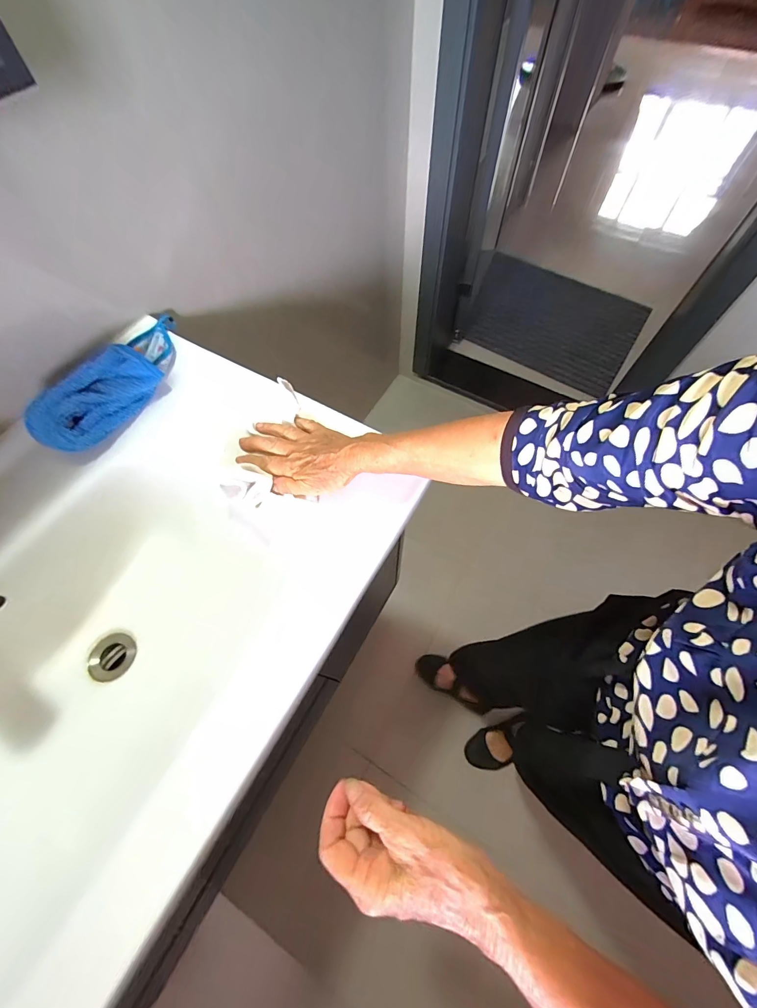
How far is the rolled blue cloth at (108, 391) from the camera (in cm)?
50.2
